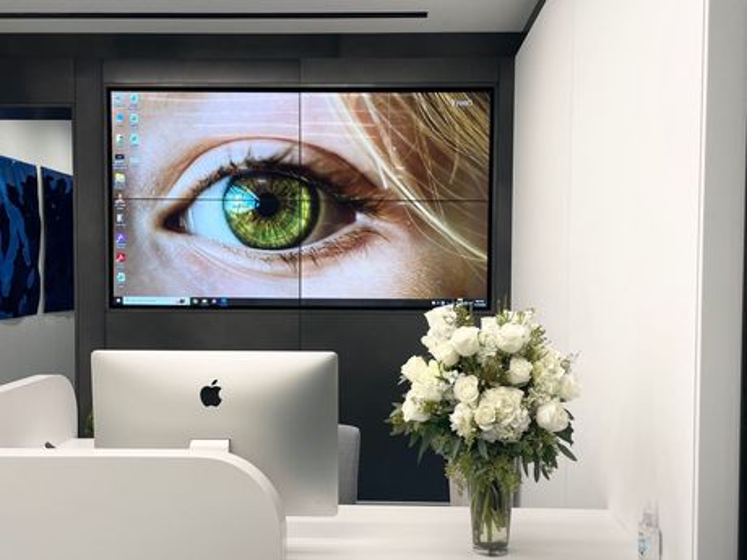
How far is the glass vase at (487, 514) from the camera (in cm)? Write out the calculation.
Opposite edges: (491, 483), (495, 556)
True size ≈ 15.7 cm
Apparent size = √((495 − 491)² + (556 − 483)²) = 73 px
Focal length ≈ 800 px
Distance = focal length × true size / apparent size = 800 × 15.7 / 73 = 172.1 cm
